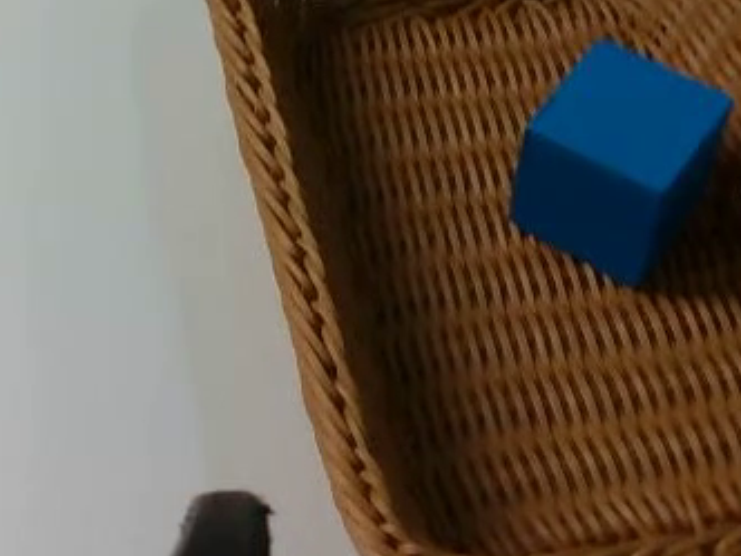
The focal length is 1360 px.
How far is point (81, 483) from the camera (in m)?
0.436
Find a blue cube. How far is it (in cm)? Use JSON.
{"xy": [619, 148], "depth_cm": 43.6}
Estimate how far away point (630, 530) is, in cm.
41.9
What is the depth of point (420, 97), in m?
0.534
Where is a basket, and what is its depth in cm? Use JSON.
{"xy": [554, 443], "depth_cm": 43.8}
